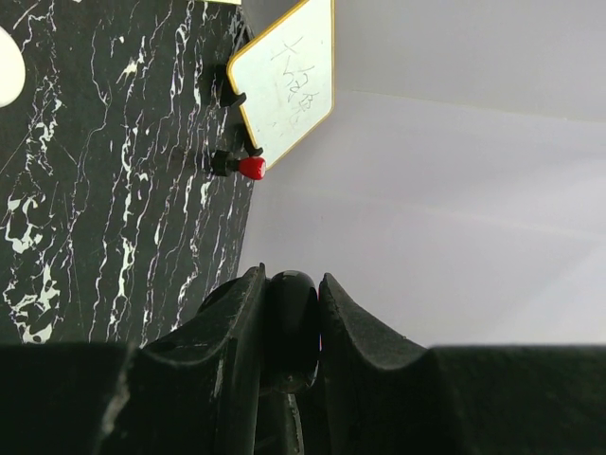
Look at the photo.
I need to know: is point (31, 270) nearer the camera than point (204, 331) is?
No
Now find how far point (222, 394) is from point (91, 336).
The real-world distance between point (91, 336) and point (222, 394) is approximately 35.3 centimetres.
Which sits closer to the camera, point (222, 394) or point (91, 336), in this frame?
Of point (222, 394) and point (91, 336), the one in front from the camera's view is point (222, 394).
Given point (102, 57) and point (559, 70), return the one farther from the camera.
In terms of distance to the camera, between point (102, 57) and point (559, 70) the larger belongs to point (559, 70).
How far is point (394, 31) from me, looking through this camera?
From the lens, point (394, 31) is about 62.2 centimetres away.
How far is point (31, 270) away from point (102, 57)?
The direct distance between point (31, 270) and point (102, 57) works out to 18.4 centimetres.
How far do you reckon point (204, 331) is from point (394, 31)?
As the crow flies, point (204, 331) to point (394, 31) is 67.2 centimetres.
